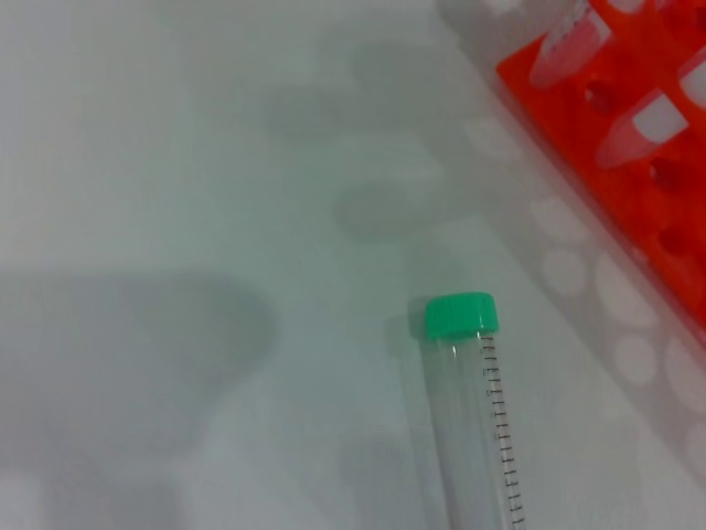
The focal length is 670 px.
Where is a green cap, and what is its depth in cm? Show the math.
Pixel: (461, 315)
Endpoints: (426, 319), (495, 312)
Size in the image = √((495 - 426)² + (319 - 312)²) = 69 px
Actual size ≈ 1.9 cm
Depth = focal length × actual size / size in the image = 670 × 1.9 / 69 = 18.4 cm
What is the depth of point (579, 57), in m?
0.21
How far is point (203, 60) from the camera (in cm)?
20.0
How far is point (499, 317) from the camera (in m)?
0.20
